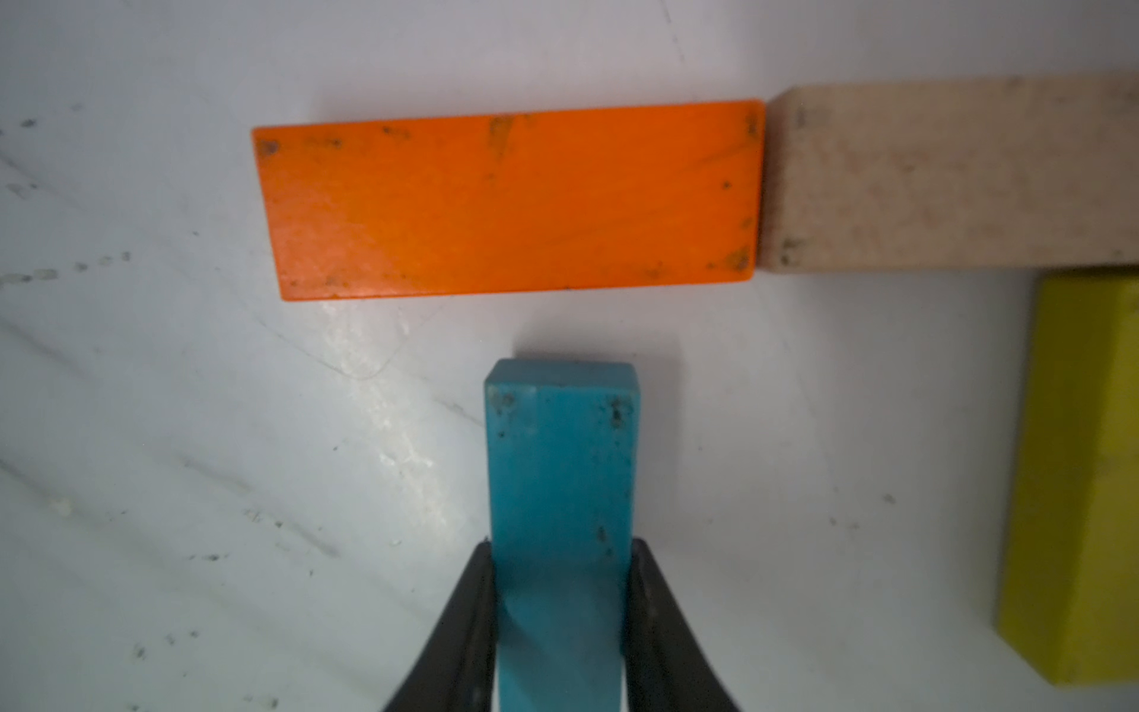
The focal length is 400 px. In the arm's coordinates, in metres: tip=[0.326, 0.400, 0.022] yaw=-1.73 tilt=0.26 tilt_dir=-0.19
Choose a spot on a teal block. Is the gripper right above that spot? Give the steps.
Teal block: at (540, 416)
Where the gripper would land: (558, 568)
Gap right in the image ≈ -0.004 m
Gap up in the image ≈ 0.042 m
Image right, in the arm's axes = (cos(yaw), sin(yaw)) = (cos(-1.73), sin(-1.73)) = (-0.159, -0.987)
Image up, in the arm's axes = (-sin(yaw), cos(yaw)) = (0.987, -0.159)
Move = gap right × image right + gap up × image up = -0.004 × (-0.159, -0.987) + 0.042 × (0.987, -0.159) = (0.042, -0.003) m
Goal = tip + move = (0.326, 0.400) + (0.042, -0.003) = (0.368, 0.397) m
Length of the move = √(0.042² + (-0.003)²) = 0.042 m
Lined up (within 0.02 m)? 0.042 ≥ 0.02, so no
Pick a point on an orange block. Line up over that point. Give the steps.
Orange block: at (603, 196)
Where the gripper would land: (558, 568)
Gap right in the image ≈ 0.008 m
Gap up in the image ≈ 0.078 m
Image right, in the arm's axes = (cos(yaw), sin(yaw)) = (cos(-1.73), sin(-1.73)) = (-0.159, -0.987)
Image up, in the arm's axes = (-sin(yaw), cos(yaw)) = (0.987, -0.159)
Move = gap right × image right + gap up × image up = 0.008 × (-0.159, -0.987) + 0.078 × (0.987, -0.159) = (0.076, -0.020) m
Goal = tip + move = (0.326, 0.400) + (0.076, -0.020) = (0.402, 0.380) m
Length of the move = √(0.076² + (-0.020)²) = 0.079 m
Lined up to begin with (within 0.02 m)? 0.079 ≥ 0.02, so no
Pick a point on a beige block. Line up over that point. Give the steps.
Beige block: at (974, 171)
Where the gripper would land: (558, 568)
Gap right in the image ≈ 0.071 m
Gap up in the image ≈ 0.081 m
Image right, in the arm's axes = (cos(yaw), sin(yaw)) = (cos(-1.73), sin(-1.73)) = (-0.159, -0.987)
Image up, in the arm's axes = (-sin(yaw), cos(yaw)) = (0.987, -0.159)
Move = gap right × image right + gap up × image up = 0.071 × (-0.159, -0.987) + 0.081 × (0.987, -0.159) = (0.069, -0.083) m
Goal = tip + move = (0.326, 0.400) + (0.069, -0.083) = (0.395, 0.317) m
Length of the move = √(0.069² + (-0.083)²) = 0.108 m
Lined up to begin with (within 0.02 m)? 0.108 ≥ 0.02, so no
